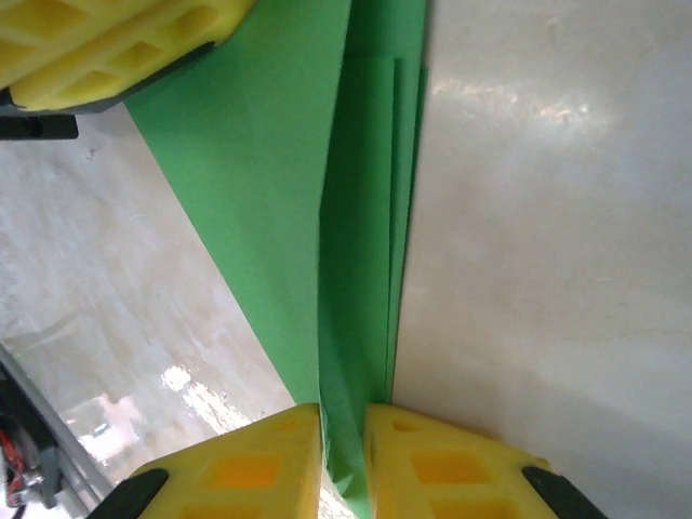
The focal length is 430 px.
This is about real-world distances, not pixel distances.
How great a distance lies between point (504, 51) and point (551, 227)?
0.084 feet

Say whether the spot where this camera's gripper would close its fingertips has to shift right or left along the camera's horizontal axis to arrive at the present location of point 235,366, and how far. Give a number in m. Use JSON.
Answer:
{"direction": "left", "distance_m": 0.032}

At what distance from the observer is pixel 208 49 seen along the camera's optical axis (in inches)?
3.33

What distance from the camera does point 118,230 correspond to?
14.5cm

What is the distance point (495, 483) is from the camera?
61 mm

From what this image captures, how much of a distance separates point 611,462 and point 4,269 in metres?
0.306

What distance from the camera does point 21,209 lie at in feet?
0.668

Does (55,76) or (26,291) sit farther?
(26,291)

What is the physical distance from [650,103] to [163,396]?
163mm

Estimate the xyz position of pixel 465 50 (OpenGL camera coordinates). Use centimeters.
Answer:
(1.7, 3.1, -6.2)

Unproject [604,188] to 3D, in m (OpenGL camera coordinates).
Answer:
(0.034, 0.010, -0.056)

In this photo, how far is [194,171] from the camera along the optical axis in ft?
0.349

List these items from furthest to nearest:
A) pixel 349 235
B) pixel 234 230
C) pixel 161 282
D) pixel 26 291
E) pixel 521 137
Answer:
pixel 26 291 > pixel 161 282 > pixel 234 230 > pixel 349 235 > pixel 521 137

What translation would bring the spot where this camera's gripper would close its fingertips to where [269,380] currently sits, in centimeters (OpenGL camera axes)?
(-2.1, 0.5, -1.9)

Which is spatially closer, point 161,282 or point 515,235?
point 515,235

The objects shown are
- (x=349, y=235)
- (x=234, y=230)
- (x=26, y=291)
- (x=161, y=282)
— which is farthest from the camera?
(x=26, y=291)

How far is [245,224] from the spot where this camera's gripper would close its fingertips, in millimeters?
51

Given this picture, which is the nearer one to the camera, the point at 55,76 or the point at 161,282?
the point at 55,76

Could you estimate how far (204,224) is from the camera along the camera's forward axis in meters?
0.110

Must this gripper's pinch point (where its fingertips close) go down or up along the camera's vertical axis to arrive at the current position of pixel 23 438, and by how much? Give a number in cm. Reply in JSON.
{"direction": "down", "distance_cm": 8.6}

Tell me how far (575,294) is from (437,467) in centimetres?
3.6

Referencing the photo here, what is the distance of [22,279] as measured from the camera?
0.232 metres

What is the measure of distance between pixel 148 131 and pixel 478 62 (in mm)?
87

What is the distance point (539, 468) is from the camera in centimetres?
6.4

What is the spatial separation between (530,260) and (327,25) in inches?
1.93

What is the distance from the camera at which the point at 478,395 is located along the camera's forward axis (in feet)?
0.246

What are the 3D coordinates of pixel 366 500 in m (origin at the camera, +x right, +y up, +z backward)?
(0.005, -0.054, -0.097)
